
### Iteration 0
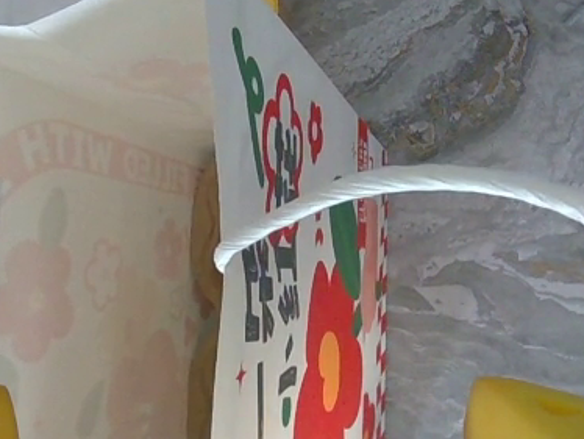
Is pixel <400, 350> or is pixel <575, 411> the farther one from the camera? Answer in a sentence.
I'd go with pixel <400, 350>.

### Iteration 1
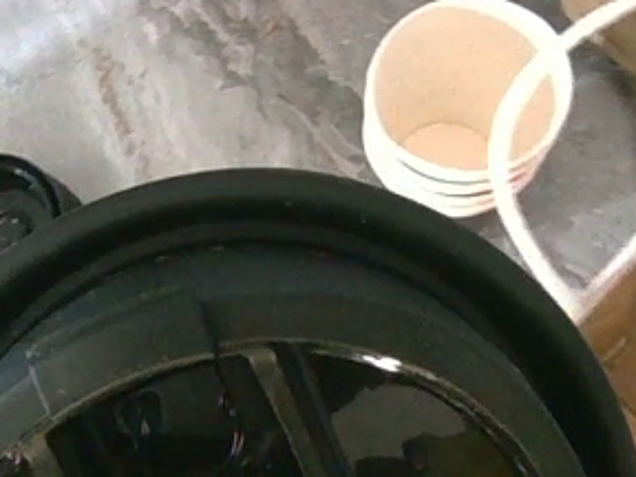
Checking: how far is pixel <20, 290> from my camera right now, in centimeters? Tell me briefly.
About 8.9 cm from the camera.
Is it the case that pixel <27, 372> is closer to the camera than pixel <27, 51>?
yes
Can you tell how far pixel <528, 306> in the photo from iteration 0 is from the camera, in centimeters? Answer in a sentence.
It's roughly 35.8 cm from the lens.

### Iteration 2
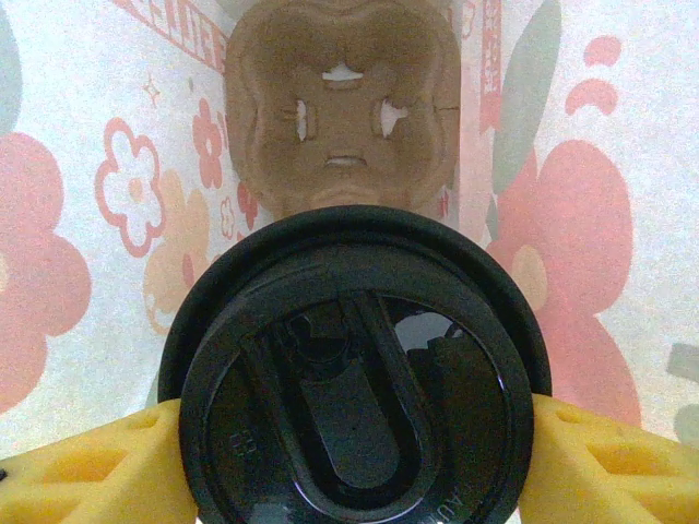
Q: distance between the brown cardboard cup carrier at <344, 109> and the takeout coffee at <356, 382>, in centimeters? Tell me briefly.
Best guess: 19.0 cm.
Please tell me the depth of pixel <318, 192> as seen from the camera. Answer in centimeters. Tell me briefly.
24.5 cm from the camera.
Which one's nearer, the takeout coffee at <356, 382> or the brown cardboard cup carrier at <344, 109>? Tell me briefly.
Closer: the takeout coffee

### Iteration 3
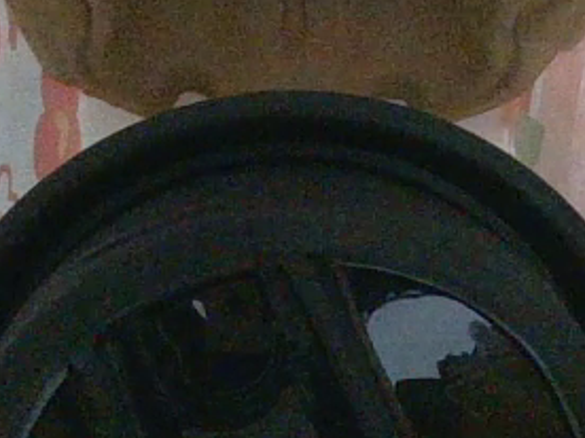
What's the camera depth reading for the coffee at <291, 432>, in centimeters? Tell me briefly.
8.1 cm, roughly.
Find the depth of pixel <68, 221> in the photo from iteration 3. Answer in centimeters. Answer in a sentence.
That's 9.1 cm.
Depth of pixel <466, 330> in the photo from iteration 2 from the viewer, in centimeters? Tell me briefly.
8.1 cm, roughly.
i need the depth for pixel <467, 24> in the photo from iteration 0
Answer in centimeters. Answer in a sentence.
It's roughly 37.6 cm from the lens.
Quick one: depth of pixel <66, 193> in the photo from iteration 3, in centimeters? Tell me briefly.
9.0 cm or so.
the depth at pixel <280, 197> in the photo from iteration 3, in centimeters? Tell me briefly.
Depth: 7.9 cm.
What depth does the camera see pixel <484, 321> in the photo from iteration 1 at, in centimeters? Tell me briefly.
Roughly 9.3 cm.
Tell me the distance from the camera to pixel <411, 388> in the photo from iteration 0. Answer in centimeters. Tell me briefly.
Somewhere near 37.3 cm.
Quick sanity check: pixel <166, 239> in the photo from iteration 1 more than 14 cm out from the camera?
no
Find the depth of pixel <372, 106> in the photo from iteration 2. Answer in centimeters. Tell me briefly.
Roughly 23.6 cm.
